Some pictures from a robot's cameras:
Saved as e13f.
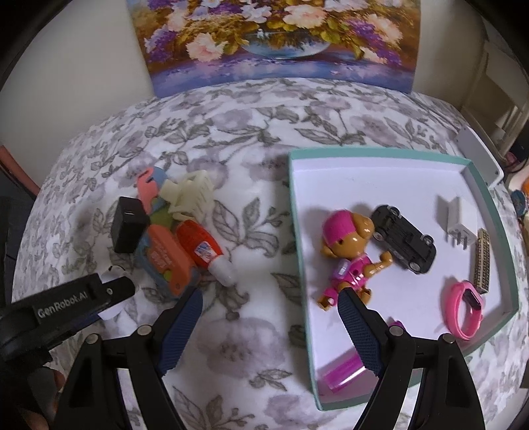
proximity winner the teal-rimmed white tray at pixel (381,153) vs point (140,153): teal-rimmed white tray at pixel (381,153)
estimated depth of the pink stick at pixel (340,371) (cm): 12.9
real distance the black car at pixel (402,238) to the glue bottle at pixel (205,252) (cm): 17.2
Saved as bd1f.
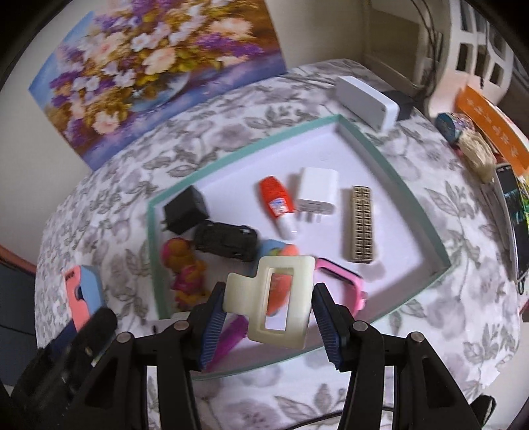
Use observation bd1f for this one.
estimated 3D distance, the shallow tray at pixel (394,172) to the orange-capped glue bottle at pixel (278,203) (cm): 13.4
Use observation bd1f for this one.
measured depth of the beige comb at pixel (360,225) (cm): 18.4
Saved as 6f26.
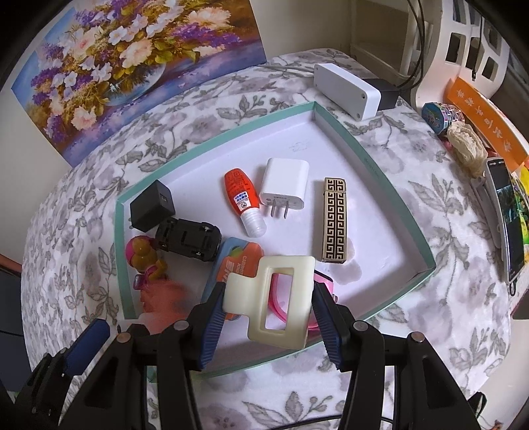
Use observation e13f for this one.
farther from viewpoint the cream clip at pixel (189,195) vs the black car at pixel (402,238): cream clip
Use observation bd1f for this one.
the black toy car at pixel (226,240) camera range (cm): 19.7
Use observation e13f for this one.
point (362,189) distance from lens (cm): 19.8
